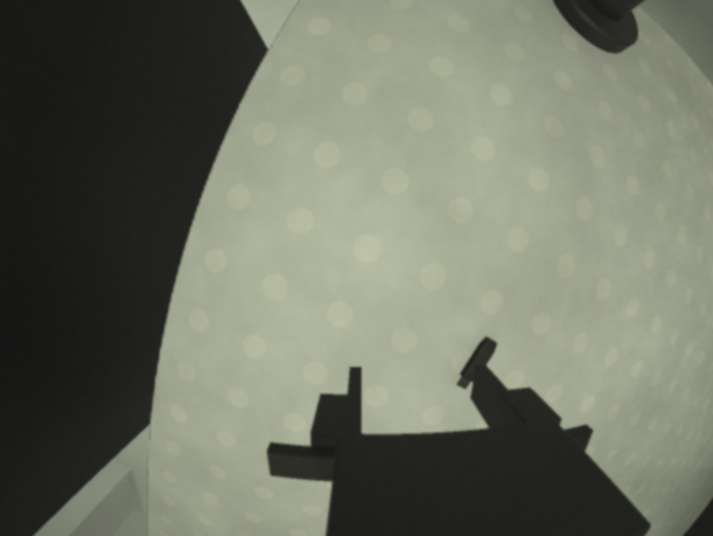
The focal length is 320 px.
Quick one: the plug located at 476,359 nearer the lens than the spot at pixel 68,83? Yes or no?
Yes
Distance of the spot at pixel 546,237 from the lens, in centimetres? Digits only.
18.4
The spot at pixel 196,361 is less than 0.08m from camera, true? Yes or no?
No
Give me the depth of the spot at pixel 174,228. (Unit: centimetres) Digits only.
64.4
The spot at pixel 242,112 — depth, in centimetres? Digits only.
18.0
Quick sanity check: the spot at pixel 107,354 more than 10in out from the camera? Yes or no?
Yes
